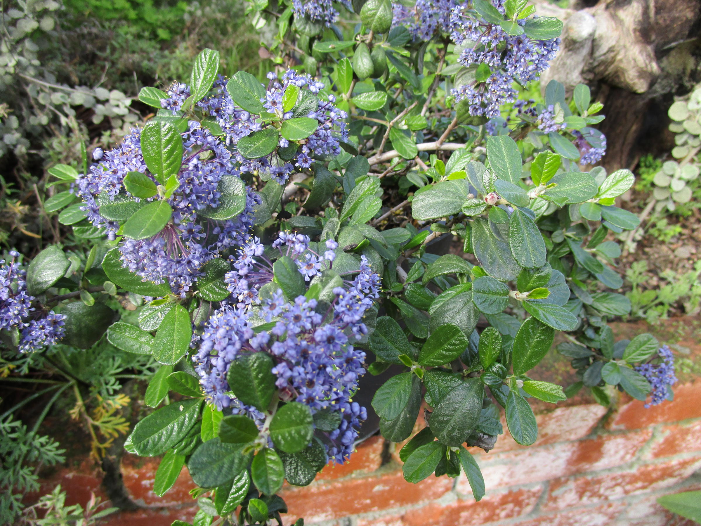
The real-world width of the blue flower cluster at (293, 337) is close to 3.4 inches.
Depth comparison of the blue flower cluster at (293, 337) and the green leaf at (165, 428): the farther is the green leaf.
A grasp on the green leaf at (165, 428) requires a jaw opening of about 0.8 inches.
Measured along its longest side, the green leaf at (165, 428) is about 1.7 inches.
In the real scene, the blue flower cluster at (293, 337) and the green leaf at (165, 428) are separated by 4.0 inches, point to point.
